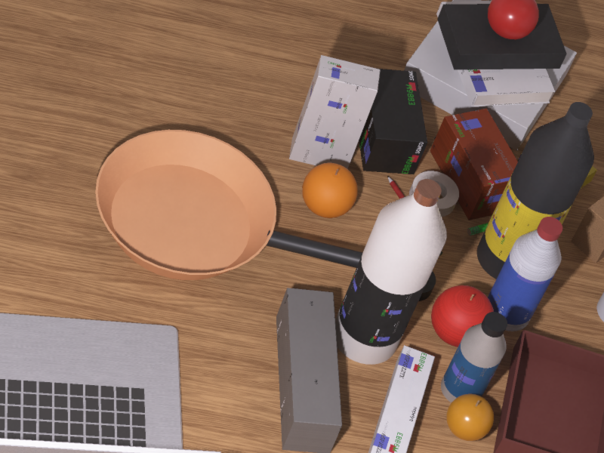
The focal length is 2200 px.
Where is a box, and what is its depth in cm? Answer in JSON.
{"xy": [474, 160], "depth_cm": 299.0}
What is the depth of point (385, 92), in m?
3.04
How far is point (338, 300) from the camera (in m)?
2.89
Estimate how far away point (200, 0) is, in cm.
316.5
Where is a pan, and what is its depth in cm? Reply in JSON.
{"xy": [194, 207], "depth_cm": 292.5}
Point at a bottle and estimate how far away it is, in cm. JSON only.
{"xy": [476, 358], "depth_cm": 274.9}
